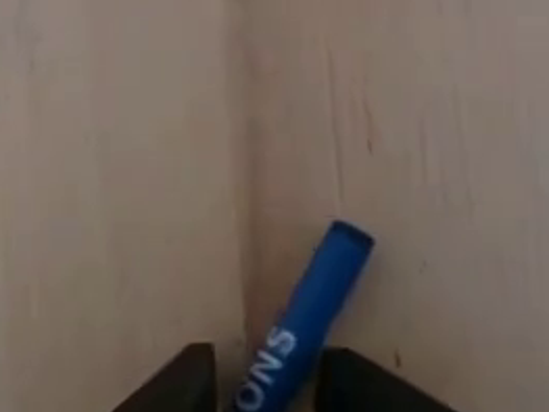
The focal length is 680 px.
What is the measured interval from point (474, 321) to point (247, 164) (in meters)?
0.04

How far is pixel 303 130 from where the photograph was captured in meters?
0.10

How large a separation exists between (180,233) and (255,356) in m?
0.02

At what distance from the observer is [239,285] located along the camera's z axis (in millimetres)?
102

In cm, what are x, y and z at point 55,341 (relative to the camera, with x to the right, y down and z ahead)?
(-3.4, 2.1, 10.0)

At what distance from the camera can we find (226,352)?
100mm

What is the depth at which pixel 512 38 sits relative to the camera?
10.8 cm

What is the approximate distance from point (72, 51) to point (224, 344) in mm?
51

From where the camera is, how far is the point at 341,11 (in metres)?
0.11

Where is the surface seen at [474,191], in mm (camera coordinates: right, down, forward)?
(30, -2, 105)

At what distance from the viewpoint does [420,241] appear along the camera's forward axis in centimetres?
10.4

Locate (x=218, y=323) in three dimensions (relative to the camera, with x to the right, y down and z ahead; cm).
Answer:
(-0.9, 1.8, 10.1)

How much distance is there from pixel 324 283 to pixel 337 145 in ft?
0.07

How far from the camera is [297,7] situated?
0.350 feet

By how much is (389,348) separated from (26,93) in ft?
0.22

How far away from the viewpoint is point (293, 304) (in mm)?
96

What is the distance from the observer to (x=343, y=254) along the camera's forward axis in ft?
0.32

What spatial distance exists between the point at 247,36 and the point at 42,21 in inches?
1.25
